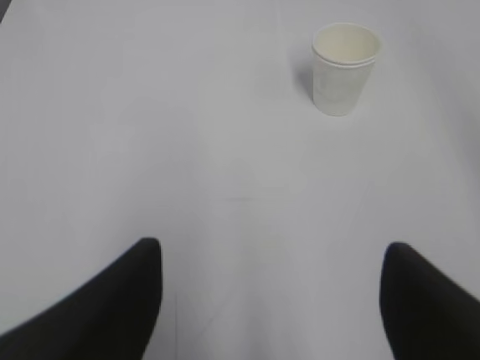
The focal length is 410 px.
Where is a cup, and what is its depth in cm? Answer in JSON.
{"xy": [345, 47], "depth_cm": 46.5}
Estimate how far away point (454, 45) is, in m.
0.568
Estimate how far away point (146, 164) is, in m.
0.424
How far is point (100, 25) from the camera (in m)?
0.582
